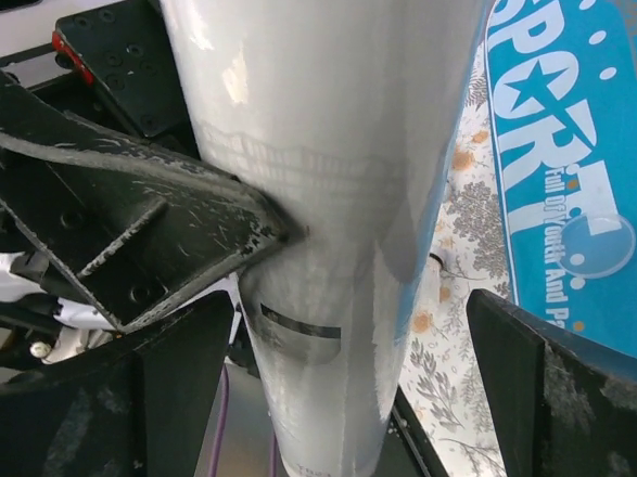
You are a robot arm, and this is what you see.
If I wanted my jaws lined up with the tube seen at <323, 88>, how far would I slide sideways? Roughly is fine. 3 mm left.
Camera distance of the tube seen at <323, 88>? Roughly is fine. 78 mm.
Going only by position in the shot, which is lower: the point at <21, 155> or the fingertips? The fingertips.
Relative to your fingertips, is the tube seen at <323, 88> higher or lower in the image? Higher.
